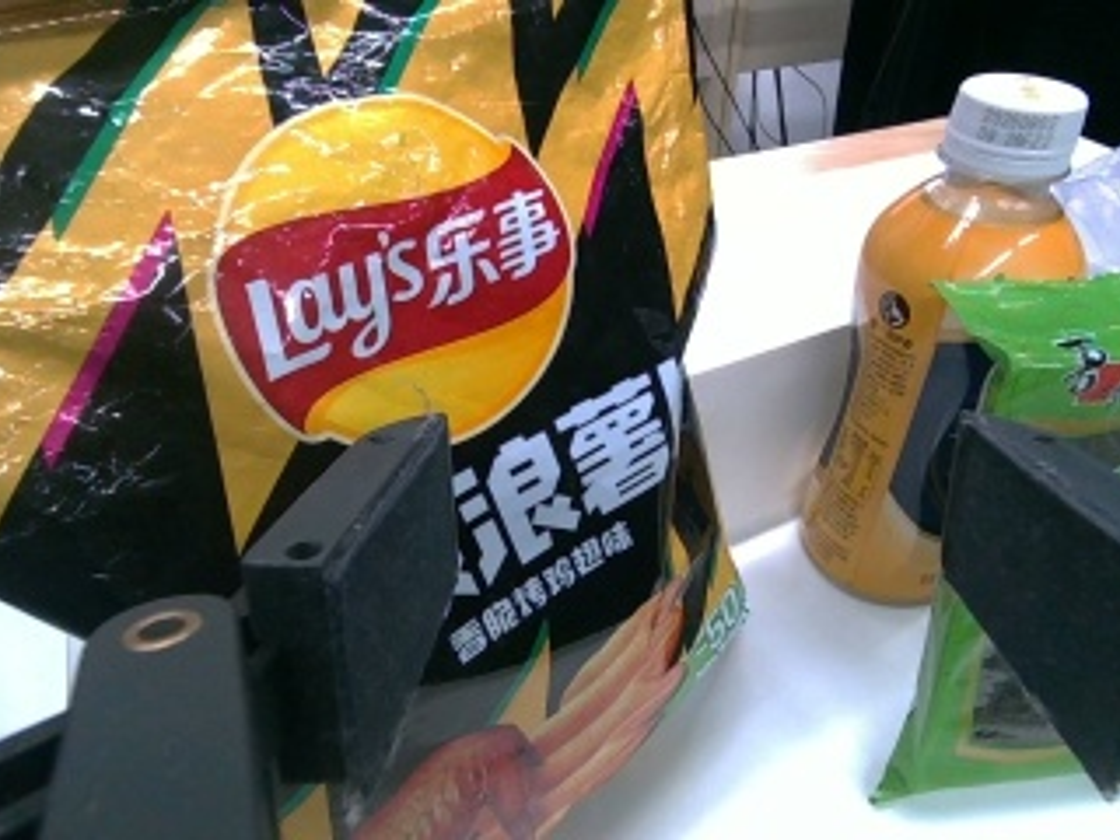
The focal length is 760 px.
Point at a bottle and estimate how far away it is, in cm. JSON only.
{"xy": [974, 225], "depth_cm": 19.5}
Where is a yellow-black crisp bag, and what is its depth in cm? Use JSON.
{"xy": [274, 225], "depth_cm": 11.1}
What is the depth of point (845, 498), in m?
0.255
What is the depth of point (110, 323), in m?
0.101
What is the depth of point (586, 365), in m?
0.142
